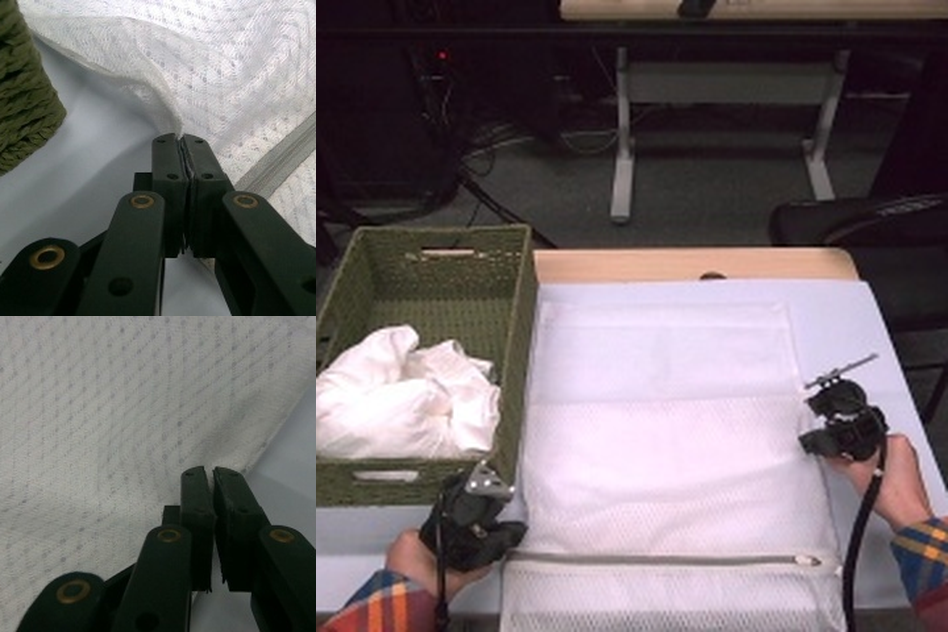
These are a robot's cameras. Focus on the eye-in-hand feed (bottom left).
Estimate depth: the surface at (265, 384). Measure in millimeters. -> 101 millimeters.
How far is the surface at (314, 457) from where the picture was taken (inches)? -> 4.3 inches.
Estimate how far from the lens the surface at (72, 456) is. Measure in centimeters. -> 12.8 centimeters.
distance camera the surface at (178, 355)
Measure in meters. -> 0.113 meters.
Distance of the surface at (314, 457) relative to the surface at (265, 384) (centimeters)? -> 3.6 centimeters.
